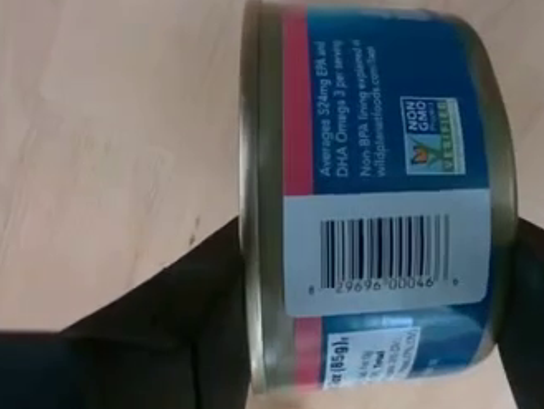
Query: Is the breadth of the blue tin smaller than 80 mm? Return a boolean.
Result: True
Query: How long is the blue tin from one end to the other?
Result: That's around 66 mm.
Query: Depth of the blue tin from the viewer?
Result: I'd estimate 82 mm.
